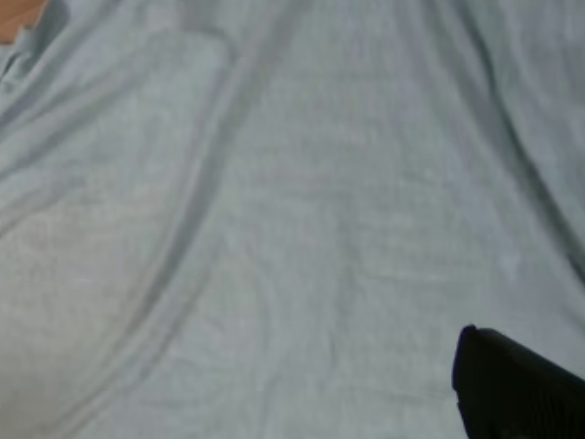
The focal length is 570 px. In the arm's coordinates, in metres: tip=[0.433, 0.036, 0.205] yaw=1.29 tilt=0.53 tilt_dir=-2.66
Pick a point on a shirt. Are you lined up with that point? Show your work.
Shirt: pixel (275, 148)
Spot straight below the gripper: (376, 192)
Offset right in the image ≈ -0.056 m
Offset up in the image ≈ 0.021 m
Image right, in the arm's axes = (cos(yaw), sin(yaw)) = (cos(1.29), sin(1.29)) = (0.277, 0.961)
Image up, in the arm's axes = (-sin(yaw), cos(yaw)) = (-0.961, 0.277)
Move = offset right · image right + offset up · image up = -0.056 · (0.277, 0.961) + 0.021 · (-0.961, 0.277) = (-0.036, -0.048) m
Target = tip + move = (0.433, 0.036) + (-0.036, -0.048) = (0.397, -0.012) m
Distance to move = √((-0.036)² + (-0.048)²) = 0.060 m
Lined up (within 0.02 m)? 0.060 ≥ 0.02, so no
